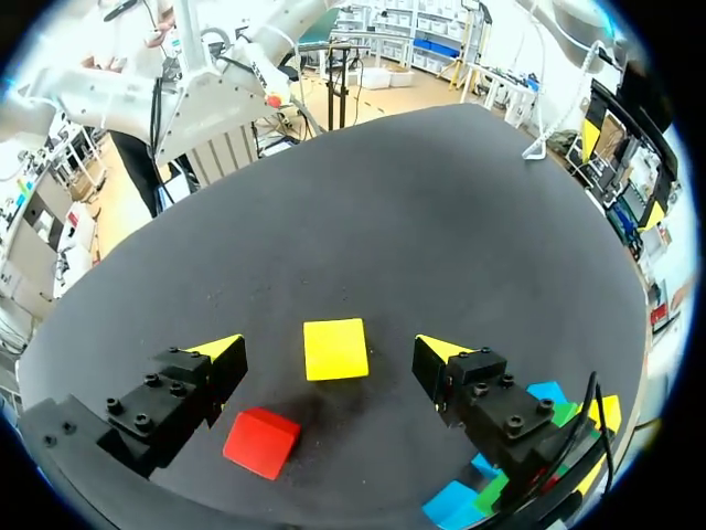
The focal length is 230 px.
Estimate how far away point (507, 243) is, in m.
0.18
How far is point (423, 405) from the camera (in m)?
0.11
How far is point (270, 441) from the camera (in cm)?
7.9
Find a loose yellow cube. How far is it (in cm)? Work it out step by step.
Position in the image: (335, 348)
Edge pixels: (304, 352), (366, 347)
Span in pixels = √((366 - 304)² + (352 - 347)²) = 62 px
Physical span ≈ 2.9 cm
Depth = focal length × physical span / span in pixels = 230 × 2.9 / 62 = 10.8 cm
